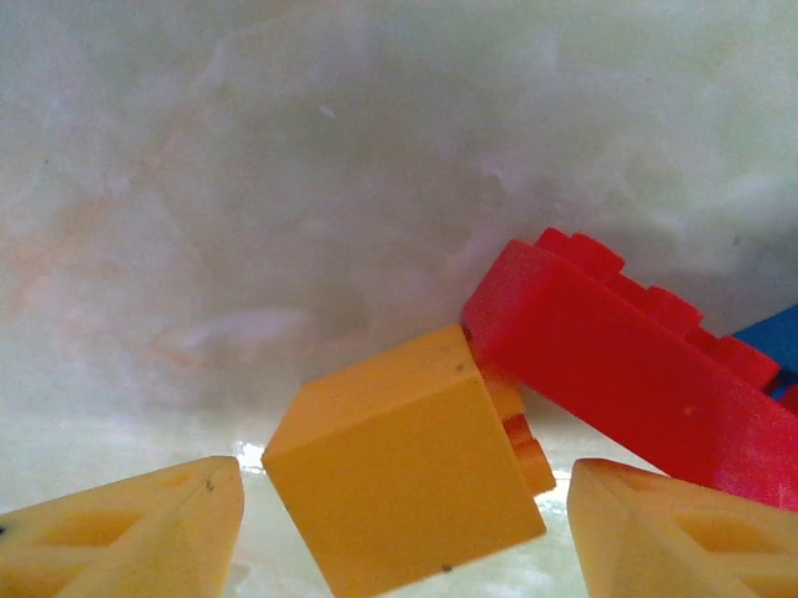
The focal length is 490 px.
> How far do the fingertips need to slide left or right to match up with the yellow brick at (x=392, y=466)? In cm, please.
Left by 0.2 cm.
